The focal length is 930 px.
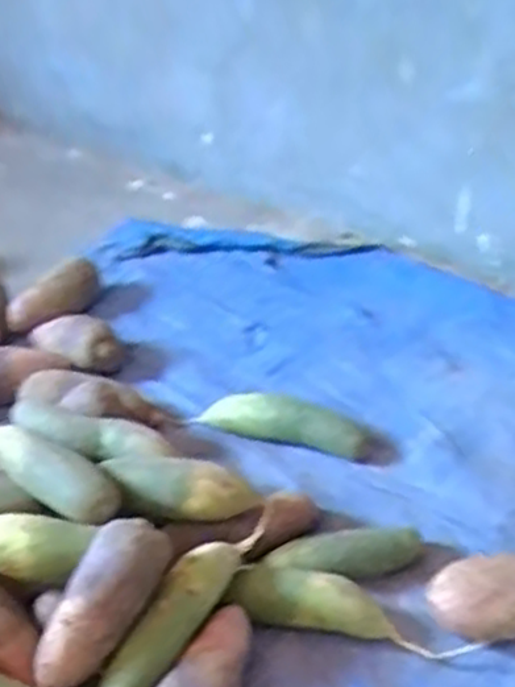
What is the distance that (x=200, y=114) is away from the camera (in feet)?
4.99

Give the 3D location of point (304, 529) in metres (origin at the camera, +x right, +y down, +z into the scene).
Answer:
(0.050, 0.194, 0.951)

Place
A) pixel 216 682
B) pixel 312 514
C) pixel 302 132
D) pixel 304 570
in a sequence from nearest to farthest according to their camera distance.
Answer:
pixel 216 682 → pixel 304 570 → pixel 312 514 → pixel 302 132

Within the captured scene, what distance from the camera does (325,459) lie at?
41.09 inches

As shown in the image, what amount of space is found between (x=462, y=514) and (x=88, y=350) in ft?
1.65

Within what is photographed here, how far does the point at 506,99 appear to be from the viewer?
114.0 cm

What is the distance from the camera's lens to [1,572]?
0.85 meters

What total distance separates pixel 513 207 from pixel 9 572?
2.524ft

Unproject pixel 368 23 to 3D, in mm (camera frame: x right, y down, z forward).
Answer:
(135, -391, 1245)

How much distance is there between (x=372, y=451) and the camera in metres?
1.04

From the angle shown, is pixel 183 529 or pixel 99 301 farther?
pixel 99 301

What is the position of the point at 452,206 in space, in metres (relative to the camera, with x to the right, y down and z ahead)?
(0.252, -0.173, 1.270)

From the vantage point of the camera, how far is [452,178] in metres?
1.25

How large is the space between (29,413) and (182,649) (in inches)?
13.06

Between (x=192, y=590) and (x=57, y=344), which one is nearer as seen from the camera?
(x=192, y=590)

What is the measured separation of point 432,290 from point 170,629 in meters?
0.66

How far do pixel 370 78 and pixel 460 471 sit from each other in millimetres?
569

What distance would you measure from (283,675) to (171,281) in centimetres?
70.5

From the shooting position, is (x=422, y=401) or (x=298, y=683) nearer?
(x=298, y=683)

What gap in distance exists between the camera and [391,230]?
4.433 feet

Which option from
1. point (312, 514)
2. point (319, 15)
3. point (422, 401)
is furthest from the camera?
point (319, 15)

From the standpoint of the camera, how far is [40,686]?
0.78m

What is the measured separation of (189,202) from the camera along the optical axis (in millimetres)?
1582
